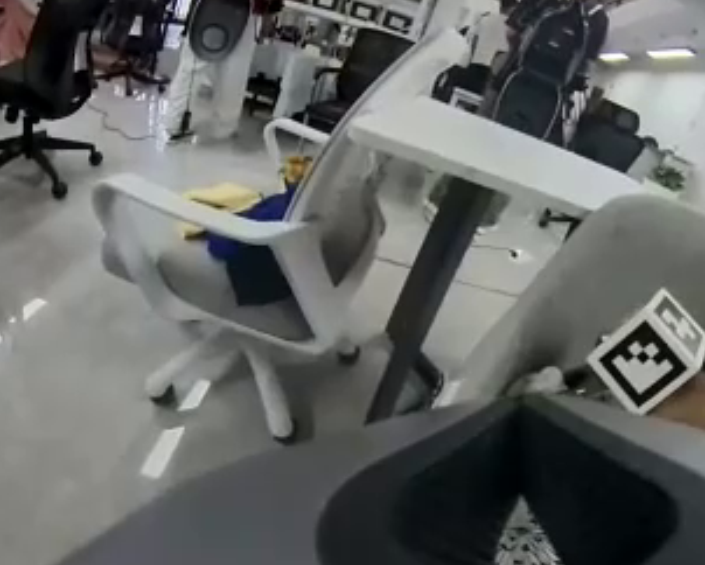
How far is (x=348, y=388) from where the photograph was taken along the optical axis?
40.28 inches

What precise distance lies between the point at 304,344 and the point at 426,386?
565 mm

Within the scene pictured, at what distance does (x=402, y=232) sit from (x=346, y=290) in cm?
127.5

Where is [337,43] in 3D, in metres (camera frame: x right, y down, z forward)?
(-0.290, -2.108, 2.875)

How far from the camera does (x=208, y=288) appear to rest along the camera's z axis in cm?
64.8

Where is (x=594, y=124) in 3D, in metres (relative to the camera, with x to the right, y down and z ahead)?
(1.498, -1.032, 1.739)

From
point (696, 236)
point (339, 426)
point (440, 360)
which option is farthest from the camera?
point (440, 360)

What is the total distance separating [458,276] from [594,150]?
4.430 feet

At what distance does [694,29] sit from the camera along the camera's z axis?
2.223m

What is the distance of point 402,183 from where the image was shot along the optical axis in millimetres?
2494

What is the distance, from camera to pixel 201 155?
7.093 feet

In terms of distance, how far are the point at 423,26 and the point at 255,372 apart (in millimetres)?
3264

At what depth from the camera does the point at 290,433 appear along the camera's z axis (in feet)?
2.786

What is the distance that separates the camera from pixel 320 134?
957 mm

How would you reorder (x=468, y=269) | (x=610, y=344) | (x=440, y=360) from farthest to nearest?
(x=468, y=269) > (x=440, y=360) > (x=610, y=344)

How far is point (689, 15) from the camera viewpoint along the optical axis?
199.2 centimetres

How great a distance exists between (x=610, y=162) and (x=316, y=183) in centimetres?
220.7

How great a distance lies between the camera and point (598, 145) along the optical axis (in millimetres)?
1751

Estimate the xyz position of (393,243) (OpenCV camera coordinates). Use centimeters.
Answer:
(19.3, -18.7, 174.9)

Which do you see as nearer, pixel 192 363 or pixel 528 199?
pixel 528 199

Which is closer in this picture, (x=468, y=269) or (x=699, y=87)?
(x=468, y=269)

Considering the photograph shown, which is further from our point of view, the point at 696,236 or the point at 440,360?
the point at 440,360

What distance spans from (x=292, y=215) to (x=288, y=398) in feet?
2.021
